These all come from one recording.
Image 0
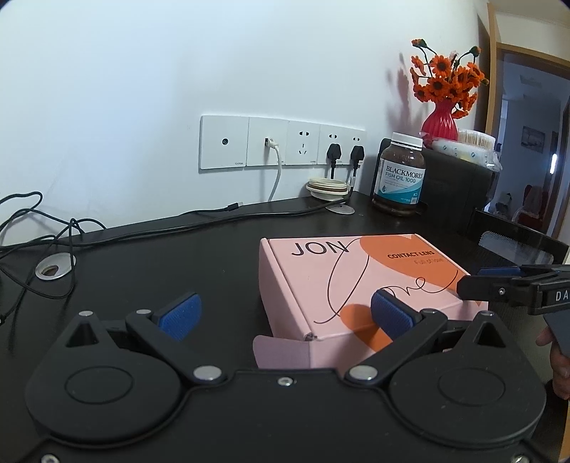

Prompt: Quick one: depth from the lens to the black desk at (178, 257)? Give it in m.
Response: Roughly 0.297 m from the viewpoint.

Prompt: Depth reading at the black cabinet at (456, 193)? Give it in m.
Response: 0.488 m.

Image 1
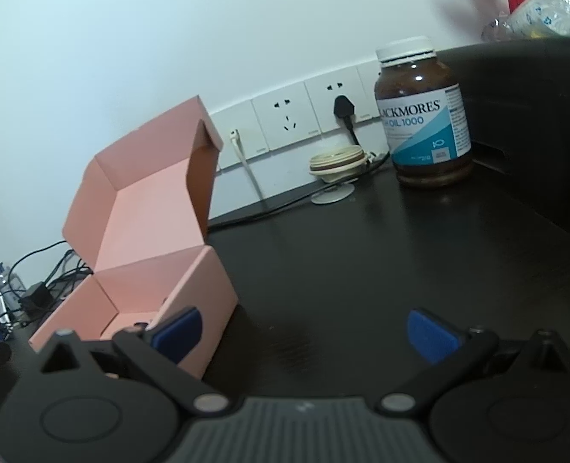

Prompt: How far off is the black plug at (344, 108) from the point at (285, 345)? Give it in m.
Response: Roughly 0.376 m.

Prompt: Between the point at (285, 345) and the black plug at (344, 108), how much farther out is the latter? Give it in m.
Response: The black plug at (344, 108) sits 0.250 m further back.

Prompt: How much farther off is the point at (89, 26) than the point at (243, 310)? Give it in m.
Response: The gap is 0.145 m.

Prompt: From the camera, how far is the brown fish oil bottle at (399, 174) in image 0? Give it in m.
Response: I'd estimate 0.478 m.

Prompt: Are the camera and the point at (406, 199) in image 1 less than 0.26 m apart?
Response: No

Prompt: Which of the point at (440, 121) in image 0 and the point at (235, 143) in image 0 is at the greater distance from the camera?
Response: I'd go with the point at (440, 121) in image 0.

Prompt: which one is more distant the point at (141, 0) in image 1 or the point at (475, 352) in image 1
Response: The point at (141, 0) in image 1 is the more distant one.

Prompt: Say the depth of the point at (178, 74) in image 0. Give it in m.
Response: 0.333 m, roughly.

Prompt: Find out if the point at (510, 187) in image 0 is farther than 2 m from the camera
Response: Yes

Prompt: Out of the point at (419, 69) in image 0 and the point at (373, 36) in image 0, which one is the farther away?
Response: Looks like the point at (419, 69) in image 0.

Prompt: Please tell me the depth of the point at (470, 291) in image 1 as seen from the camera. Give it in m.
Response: 0.180 m.

